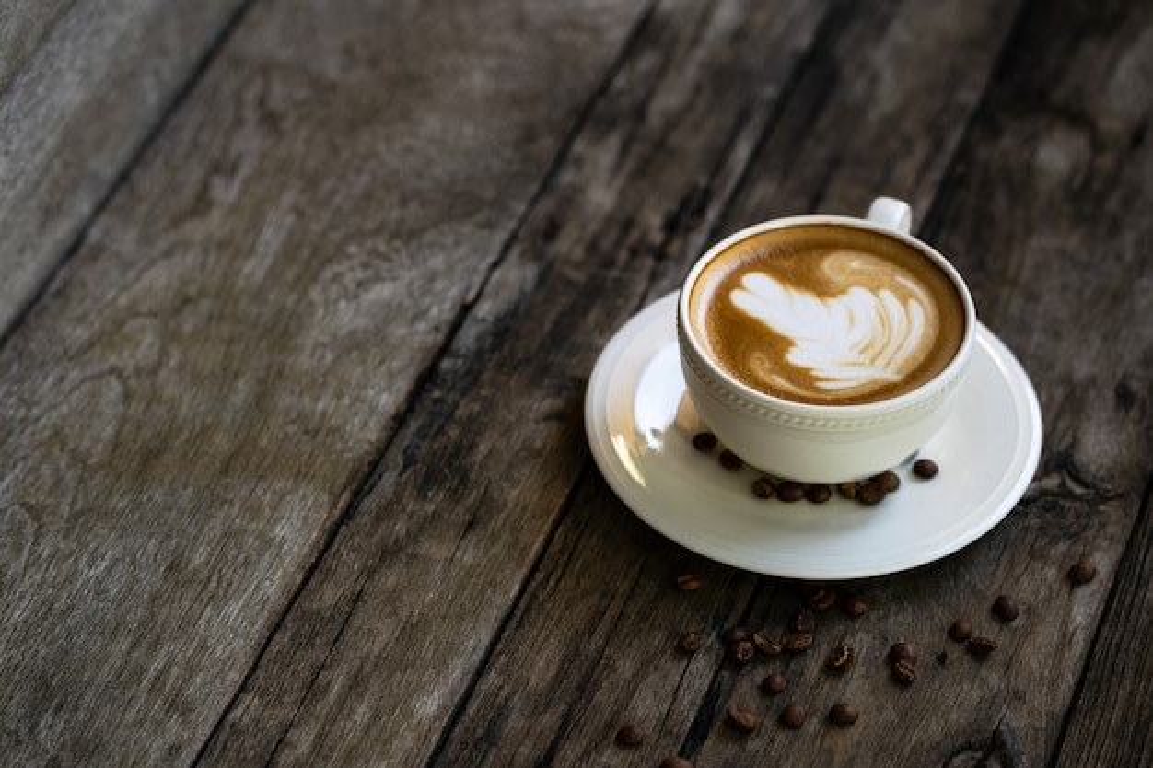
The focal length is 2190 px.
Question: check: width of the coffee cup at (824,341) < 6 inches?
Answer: Yes.

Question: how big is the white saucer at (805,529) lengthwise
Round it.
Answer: 6 inches.

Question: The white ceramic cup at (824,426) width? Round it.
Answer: 4 inches.

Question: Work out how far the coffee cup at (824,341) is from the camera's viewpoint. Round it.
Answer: 28 inches.

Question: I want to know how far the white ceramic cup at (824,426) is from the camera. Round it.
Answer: 27 inches.

